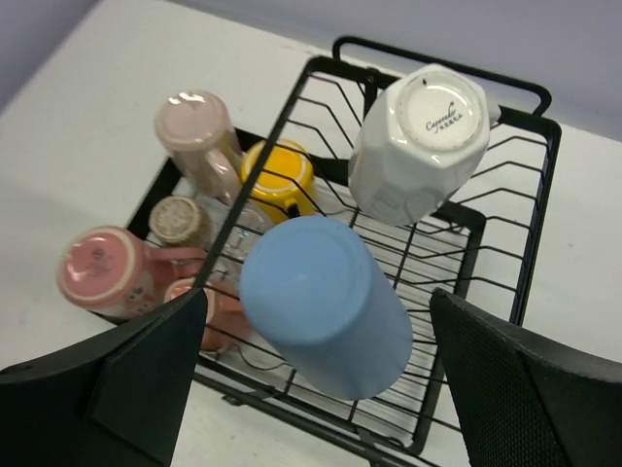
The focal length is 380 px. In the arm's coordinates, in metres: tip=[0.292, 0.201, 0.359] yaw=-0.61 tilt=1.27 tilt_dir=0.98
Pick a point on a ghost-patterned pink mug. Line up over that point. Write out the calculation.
Ghost-patterned pink mug: pixel (111, 274)
Where the gripper would land: (316, 292)
Error right in the picture ~ -0.212 m
Error up in the picture ~ 0.070 m
Picture right, in the arm's axes = (cos(yaw), sin(yaw)) = (cos(-0.61), sin(-0.61)) = (0.820, -0.573)
Picture up, in the arm's axes = (-sin(yaw), cos(yaw)) = (0.573, 0.820)
Move = error right * picture right + error up * picture up = -0.212 * (0.820, -0.573) + 0.070 * (0.573, 0.820) = (-0.134, 0.179) m
Target = tip + move = (0.292, 0.201) + (-0.134, 0.179) = (0.158, 0.380) m
Distance to move = sqrt((-0.134)**2 + 0.179**2) = 0.224 m
Already lined up (within 0.02 m)? 0.224 >= 0.02, so no
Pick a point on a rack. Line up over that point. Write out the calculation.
Rack: pixel (473, 250)
Where the gripper would land: (316, 292)
Error right in the picture ~ 0.168 m
Error up in the picture ~ 0.121 m
Picture right, in the arm's axes = (cos(yaw), sin(yaw)) = (cos(-0.61), sin(-0.61)) = (0.820, -0.573)
Picture up, in the arm's axes = (-sin(yaw), cos(yaw)) = (0.573, 0.820)
Move = error right * picture right + error up * picture up = 0.168 * (0.820, -0.573) + 0.121 * (0.573, 0.820) = (0.207, 0.003) m
Target = tip + move = (0.292, 0.201) + (0.207, 0.003) = (0.499, 0.204) m
Distance to move = sqrt(0.207**2 + 0.003**2) = 0.207 m
Already lined up (within 0.02 m)? 0.207 >= 0.02, so no
